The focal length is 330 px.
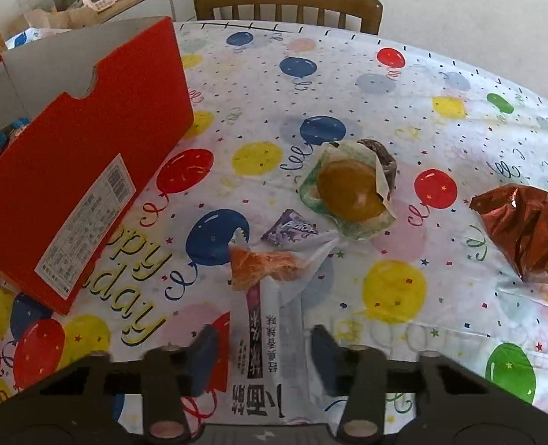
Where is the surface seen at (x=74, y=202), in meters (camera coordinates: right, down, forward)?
(-0.118, -0.015, 0.170)

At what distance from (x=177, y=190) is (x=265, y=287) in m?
0.130

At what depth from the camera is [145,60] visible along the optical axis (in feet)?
0.647

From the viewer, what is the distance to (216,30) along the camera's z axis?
1.426ft

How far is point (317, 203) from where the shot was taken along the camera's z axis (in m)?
0.221

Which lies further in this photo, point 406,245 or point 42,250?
point 406,245

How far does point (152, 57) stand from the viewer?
0.204 meters

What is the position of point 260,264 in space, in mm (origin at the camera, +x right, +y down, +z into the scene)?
(-6, 18, 141)

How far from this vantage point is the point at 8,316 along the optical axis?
173 millimetres

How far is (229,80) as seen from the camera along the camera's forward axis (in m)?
0.335

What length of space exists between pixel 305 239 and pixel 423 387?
13.0cm

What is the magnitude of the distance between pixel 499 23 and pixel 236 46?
0.923 meters

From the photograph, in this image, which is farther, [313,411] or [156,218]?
[156,218]

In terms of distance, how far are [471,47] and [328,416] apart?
115.4 cm

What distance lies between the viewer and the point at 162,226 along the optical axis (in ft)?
0.705

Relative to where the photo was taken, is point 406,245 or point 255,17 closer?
point 406,245

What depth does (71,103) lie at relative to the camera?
0.149 meters

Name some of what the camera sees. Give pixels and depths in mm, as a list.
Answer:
- long white packet [272, 308]: 128 mm
- red-brown foil packet [537, 233]: 155 mm
- red box [91, 172]: 180 mm
- round brown pastry [352, 189]: 194 mm
- purple candy [290, 229]: 207 mm
